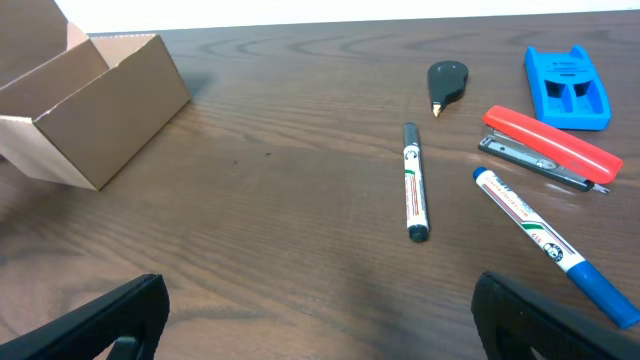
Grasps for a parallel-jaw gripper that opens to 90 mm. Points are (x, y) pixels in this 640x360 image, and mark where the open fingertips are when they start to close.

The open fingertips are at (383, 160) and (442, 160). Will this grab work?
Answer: Yes

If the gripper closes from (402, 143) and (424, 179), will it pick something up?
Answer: No

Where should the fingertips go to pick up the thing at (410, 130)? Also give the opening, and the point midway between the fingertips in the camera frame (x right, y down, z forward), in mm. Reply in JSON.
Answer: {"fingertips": [[392, 177], [433, 176]], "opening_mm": 36, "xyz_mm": [88, -2, 296]}

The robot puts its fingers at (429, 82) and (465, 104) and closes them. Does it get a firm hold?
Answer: No

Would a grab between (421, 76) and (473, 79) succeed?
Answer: Yes

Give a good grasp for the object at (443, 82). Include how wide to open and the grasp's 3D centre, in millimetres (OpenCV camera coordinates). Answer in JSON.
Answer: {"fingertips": [[418, 93], [474, 91]], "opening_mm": 61, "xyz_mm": [151, -101, 377]}

